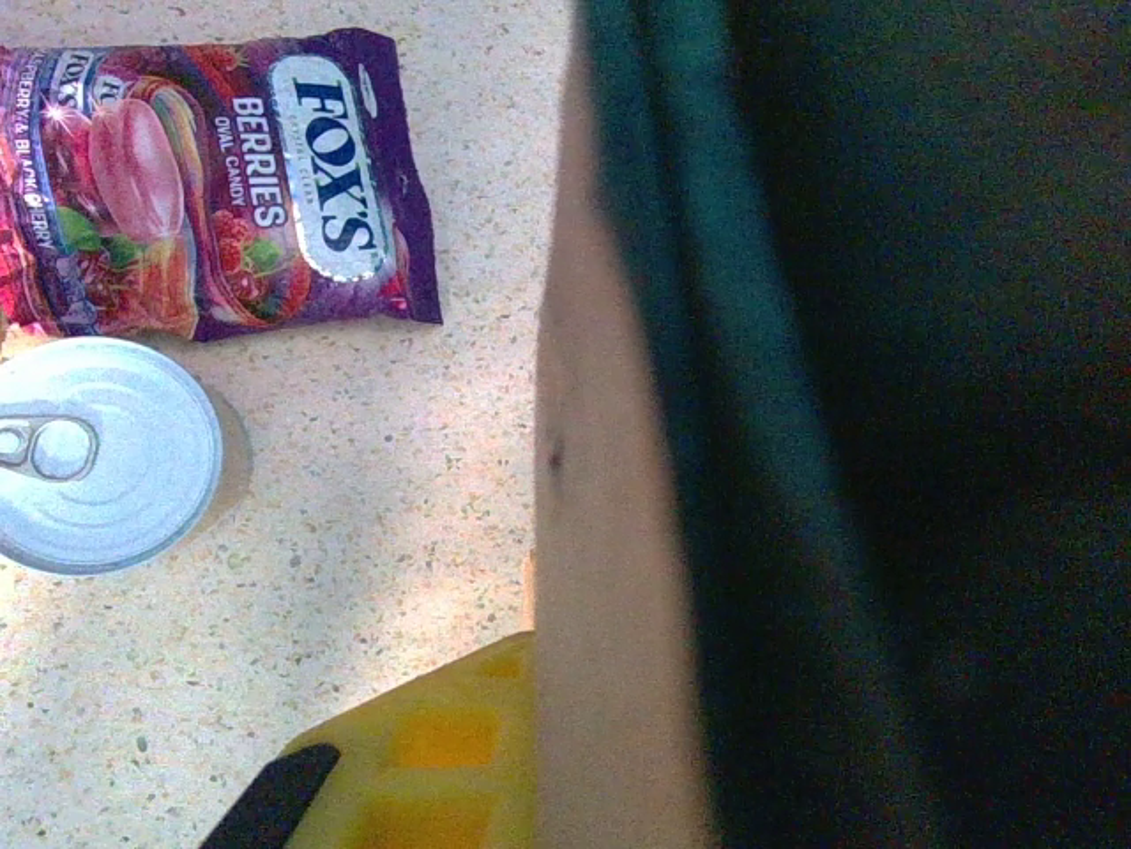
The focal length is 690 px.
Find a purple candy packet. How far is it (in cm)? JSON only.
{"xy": [212, 177], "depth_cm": 25.9}
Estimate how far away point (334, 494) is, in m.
0.29
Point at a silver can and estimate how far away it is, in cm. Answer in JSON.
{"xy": [98, 451], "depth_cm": 21.5}
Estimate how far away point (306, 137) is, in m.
0.27
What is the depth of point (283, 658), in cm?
27.6
